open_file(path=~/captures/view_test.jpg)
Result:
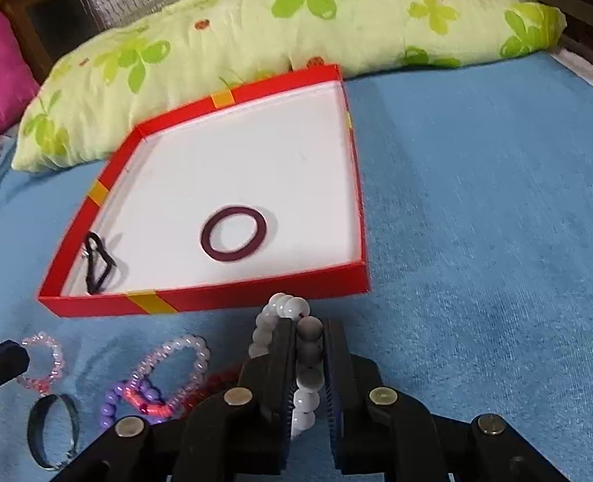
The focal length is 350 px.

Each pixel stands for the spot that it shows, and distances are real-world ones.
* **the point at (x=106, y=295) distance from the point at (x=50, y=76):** 55 centimetres
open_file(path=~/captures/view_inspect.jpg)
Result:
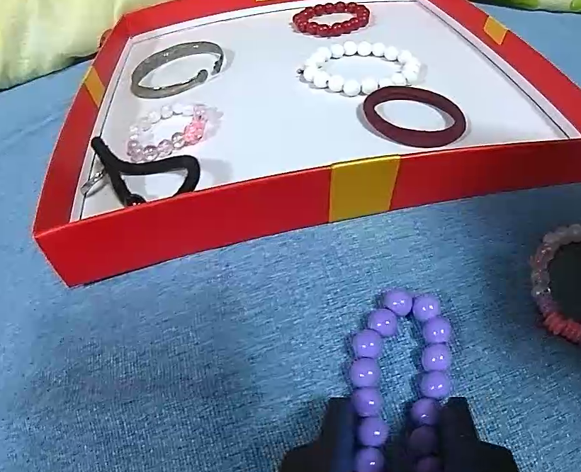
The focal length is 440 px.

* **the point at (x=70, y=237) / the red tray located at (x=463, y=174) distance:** 15 centimetres
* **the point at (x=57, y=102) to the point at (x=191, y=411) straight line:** 27 centimetres
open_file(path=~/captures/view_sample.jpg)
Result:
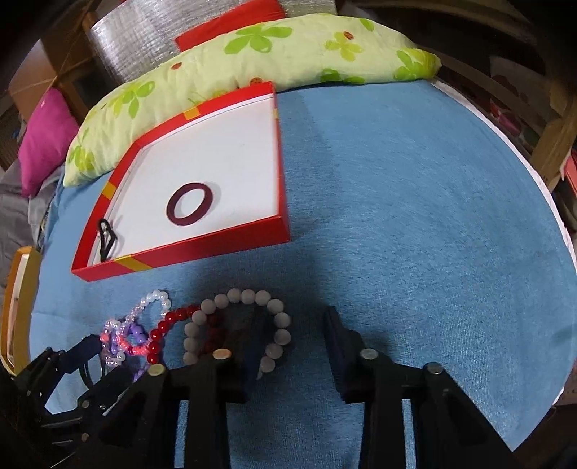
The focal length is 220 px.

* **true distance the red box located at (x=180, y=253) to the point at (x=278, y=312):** 9 centimetres
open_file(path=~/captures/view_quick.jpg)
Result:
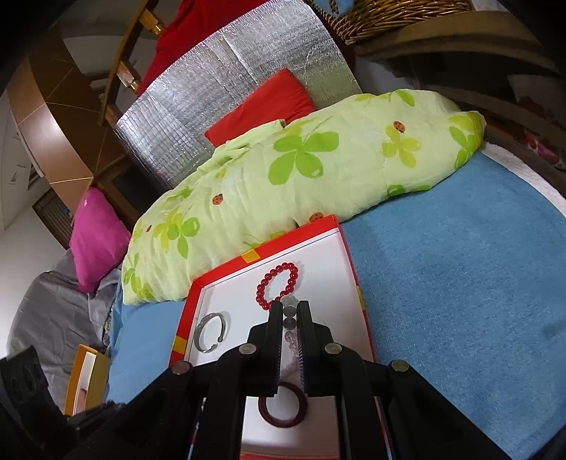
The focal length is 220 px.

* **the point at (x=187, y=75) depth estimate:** 57 centimetres
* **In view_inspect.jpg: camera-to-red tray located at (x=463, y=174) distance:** 16 centimetres
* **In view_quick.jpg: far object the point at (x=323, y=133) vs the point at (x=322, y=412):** the point at (x=323, y=133)
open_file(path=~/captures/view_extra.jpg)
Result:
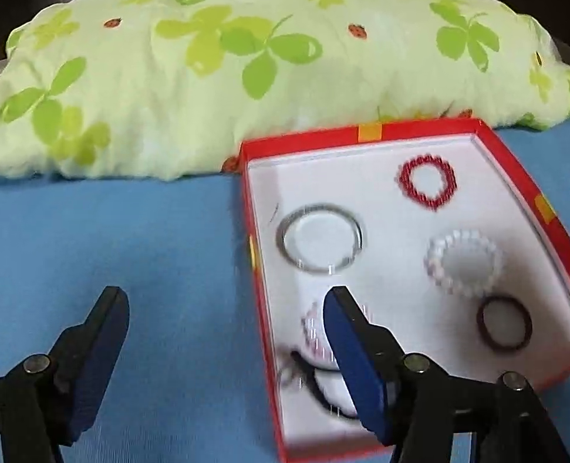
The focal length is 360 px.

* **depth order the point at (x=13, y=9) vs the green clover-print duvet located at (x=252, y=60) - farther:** the point at (x=13, y=9)
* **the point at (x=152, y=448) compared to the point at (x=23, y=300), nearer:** the point at (x=152, y=448)
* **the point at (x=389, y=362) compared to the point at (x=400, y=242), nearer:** the point at (x=389, y=362)
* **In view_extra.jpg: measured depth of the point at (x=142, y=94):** 28 centimetres
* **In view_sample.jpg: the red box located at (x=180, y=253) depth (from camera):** 15 centimetres
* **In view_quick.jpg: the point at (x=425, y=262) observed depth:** 19 centimetres
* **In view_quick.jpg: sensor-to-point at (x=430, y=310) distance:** 16 centimetres
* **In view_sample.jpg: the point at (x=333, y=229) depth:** 15 centimetres
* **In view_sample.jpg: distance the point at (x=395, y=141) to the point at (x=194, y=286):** 23 centimetres
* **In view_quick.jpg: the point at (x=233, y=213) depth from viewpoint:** 29 centimetres
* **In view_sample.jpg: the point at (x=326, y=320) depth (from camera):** 11 centimetres
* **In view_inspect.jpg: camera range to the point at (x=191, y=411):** 13 centimetres
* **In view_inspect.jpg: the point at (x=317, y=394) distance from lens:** 13 centimetres
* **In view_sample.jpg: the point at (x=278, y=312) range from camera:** 13 centimetres
